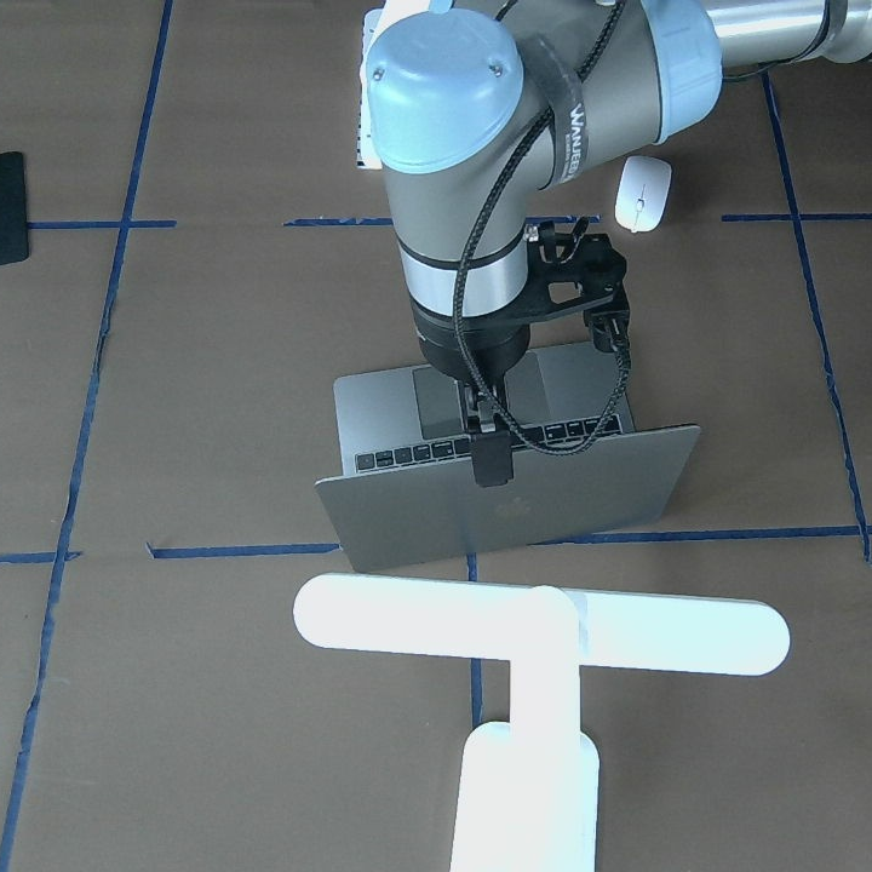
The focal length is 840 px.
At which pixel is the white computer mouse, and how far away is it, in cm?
(644, 181), 100.7 cm
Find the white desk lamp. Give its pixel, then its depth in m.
(527, 782), 0.423 m
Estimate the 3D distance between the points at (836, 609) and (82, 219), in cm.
93.5
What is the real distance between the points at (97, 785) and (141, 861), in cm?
7.7
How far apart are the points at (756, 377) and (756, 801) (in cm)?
43.5
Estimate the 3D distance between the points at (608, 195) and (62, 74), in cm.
71.3
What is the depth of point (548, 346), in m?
0.924
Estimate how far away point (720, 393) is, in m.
0.918
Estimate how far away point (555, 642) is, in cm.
44.8
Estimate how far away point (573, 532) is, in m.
0.842
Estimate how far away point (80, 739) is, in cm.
74.9
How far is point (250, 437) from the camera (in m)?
0.876
